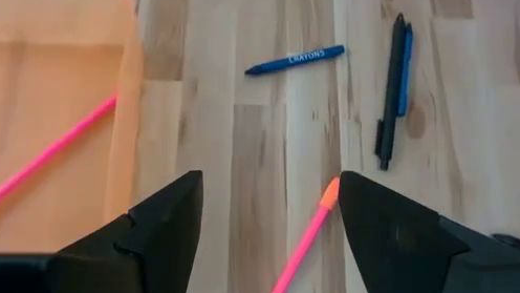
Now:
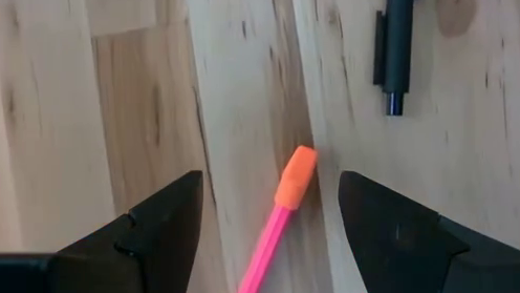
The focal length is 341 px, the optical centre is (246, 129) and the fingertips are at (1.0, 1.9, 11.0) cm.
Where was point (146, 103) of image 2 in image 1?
[257, 143]
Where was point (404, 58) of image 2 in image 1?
[390, 143]
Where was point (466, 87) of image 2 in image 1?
[418, 164]
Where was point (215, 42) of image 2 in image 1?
[298, 118]
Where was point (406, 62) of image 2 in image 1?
[391, 146]
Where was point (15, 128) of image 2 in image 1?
[182, 144]
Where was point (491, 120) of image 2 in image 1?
[430, 183]
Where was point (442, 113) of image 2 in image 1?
[407, 175]
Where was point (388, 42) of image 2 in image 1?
[383, 134]
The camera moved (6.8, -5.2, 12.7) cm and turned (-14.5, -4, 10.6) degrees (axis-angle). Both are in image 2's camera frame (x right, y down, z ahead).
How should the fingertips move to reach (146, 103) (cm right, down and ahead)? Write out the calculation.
Same point in image 1: (257, 143)
Lens distortion: small
Without the rotation = (257, 143) rotated by (14.5, 4, -10.6) degrees = (276, 51)
Shift in x = 276 − 146 = 130 px
Pixels from centre = 276 − 246 = 30 px
Depth = (focal length × move right − pixels from centre × move ahead) ÷ shift = (341 × 6.8 − 30 × 12.7) ÷ 130 = (2318.8 − 381) ÷ 130 = 1937.8 ÷ 130 = 14.9 cm
Right of the camera = (x − centre x) × depth ÷ focal length = (146 − 246) × 14.9 ÷ 341 = -4.4 cm
Down from the camera = (y − centre y) × depth ÷ focal length = (103 − 129) × 14.9 ÷ 341 = -1.1 cm
Offset = (right, down, depth) − fingertips = (-4.4, -1.1, 14.9) − (1.0, 1.9, 11.0) = (-5.4, -3.0, 3.9) cm
Between the fingers? no
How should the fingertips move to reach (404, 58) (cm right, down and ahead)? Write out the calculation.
Same point in image 1: (390, 143)
Lens distortion: small
Without the rotation = (390, 143) rotated by (14.5, 4, -10.6) degrees = (416, 24)
Shift in y = 24 − 58 = -34 px
Pixels from centre = 24 − 129 = -105 px
Depth = (focal length × move down − pixels from centre × move ahead) ÷ shift = (341 × (-5.2) − (-105) × 12.7) ÷ (-34) = (-1773.2 − (-1333.5)) ÷ (-34) = -439.7 ÷ (-34) = 12.9 cm
Right of the camera = (x − centre x) × depth ÷ focal length = (404 − 246) × 12.9 ÷ 341 = 6.0 cm
Down from the camera = (y − centre y) × depth ÷ focal length = (58 − 129) × 12.9 ÷ 341 = -2.7 cm
Offset = (right, down, depth) − fingertips = (6.0, -2.7, 12.9) − (1.0, 1.9, 11.0) = (5.0, -4.6, 1.9) cm
Between the fingers? no
